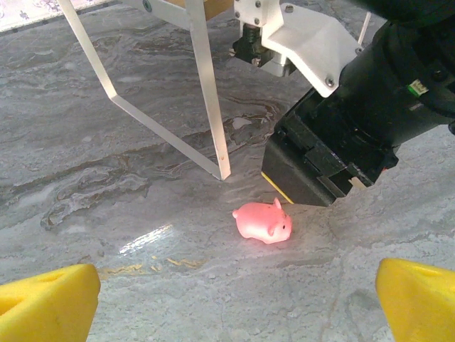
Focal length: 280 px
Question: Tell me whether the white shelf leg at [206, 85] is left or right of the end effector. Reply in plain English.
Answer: Pretty sure it's left.

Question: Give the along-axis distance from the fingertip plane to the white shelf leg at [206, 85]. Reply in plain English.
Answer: Approximately 12.5 cm.

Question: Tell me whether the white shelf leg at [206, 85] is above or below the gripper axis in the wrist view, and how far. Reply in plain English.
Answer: I'd say 4.3 cm up.

